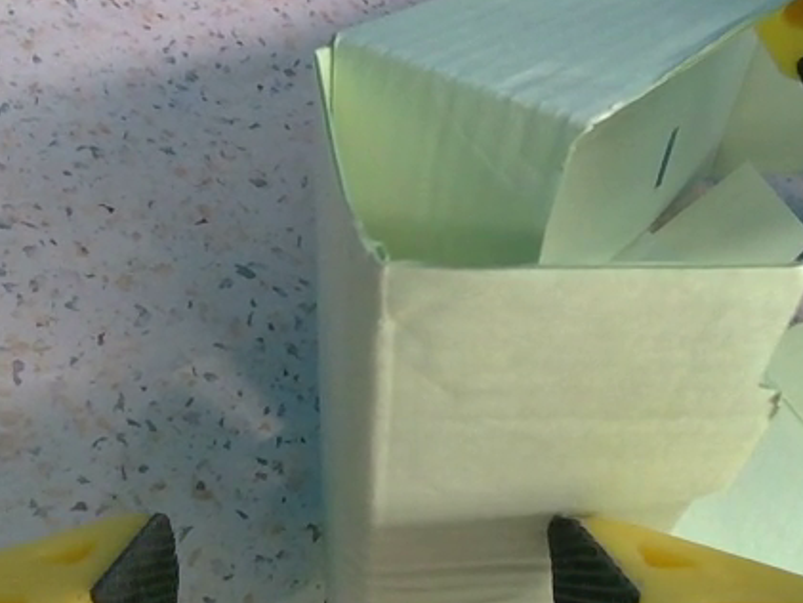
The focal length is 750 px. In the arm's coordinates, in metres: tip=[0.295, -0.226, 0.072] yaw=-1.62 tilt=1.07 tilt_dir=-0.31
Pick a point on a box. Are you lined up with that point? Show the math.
Box: at (538, 355)
Where the gripper would land if it went straight down: (364, 556)
Offset right in the picture ~ 0.004 m
Offset up in the picture ~ 0.014 m
Picture right, in the arm's axes = (cos(yaw), sin(yaw)) = (cos(-1.62), sin(-1.62)) = (-0.049, -0.999)
Picture up, in the arm's axes = (-sin(yaw), cos(yaw)) = (0.999, -0.049)
Move = offset right * picture right + offset up * picture up = 0.004 * (-0.049, -0.999) + 0.014 * (0.999, -0.049) = (0.014, -0.005) m
Goal = tip + move = (0.295, -0.226) + (0.014, -0.005) = (0.309, -0.231) m
Distance to move = sqrt(0.014**2 + (-0.005)**2) = 0.015 m
Lined up (within 0.02 m)? 0.015 < 0.02, so yes
